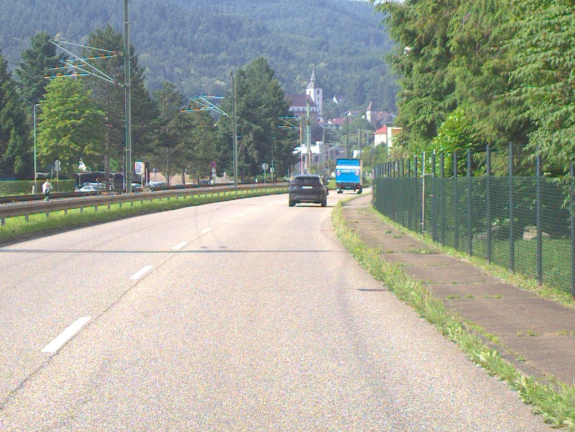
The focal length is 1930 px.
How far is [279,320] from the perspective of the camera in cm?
2000

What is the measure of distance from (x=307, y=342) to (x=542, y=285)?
7.61 metres

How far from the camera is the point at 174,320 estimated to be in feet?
65.7

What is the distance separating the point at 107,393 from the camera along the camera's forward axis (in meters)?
13.5

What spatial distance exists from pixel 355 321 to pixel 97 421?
26.6 feet

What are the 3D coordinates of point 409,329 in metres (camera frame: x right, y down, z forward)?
(1.20, 1.11, 19.08)

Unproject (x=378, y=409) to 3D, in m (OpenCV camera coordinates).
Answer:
(0.60, 1.26, 12.69)

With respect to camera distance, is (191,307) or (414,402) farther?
(191,307)

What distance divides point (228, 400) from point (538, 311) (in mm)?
7838

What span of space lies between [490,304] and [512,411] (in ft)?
29.0

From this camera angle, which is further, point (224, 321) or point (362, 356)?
point (224, 321)

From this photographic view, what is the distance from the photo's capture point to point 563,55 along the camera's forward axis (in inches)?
828

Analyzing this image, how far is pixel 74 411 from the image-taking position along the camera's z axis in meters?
12.3

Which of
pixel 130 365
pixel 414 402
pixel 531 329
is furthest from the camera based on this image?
pixel 531 329

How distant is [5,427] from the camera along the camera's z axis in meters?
11.5

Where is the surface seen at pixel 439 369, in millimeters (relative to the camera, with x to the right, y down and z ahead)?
(1205, 1202, 15346)

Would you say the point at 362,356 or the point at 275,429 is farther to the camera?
the point at 362,356

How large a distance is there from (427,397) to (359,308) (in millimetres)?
8606

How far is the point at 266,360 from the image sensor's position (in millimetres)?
15941

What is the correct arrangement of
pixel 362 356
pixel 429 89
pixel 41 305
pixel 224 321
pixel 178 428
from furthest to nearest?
pixel 429 89 > pixel 41 305 > pixel 224 321 > pixel 362 356 > pixel 178 428

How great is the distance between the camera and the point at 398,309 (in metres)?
21.9

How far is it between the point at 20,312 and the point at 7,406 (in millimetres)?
8341

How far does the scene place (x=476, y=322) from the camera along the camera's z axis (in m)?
18.5
